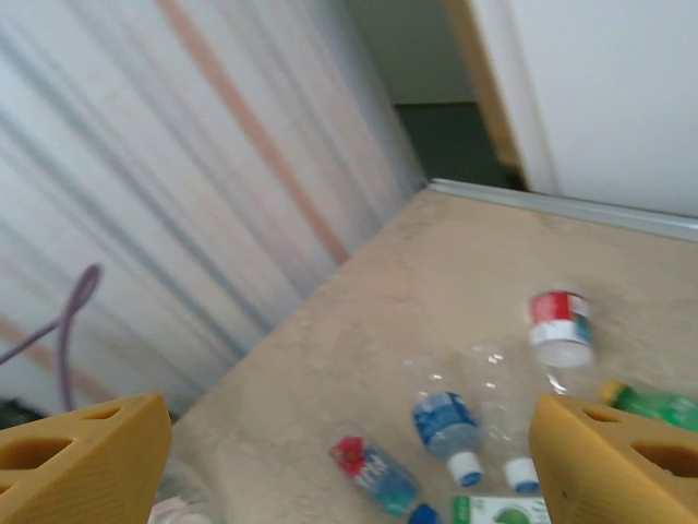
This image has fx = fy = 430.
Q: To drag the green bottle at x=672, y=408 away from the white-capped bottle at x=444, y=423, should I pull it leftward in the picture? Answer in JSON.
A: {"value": "no"}
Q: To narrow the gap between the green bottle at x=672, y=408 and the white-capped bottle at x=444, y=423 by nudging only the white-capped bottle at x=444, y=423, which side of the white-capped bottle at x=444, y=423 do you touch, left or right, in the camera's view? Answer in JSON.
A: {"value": "left"}
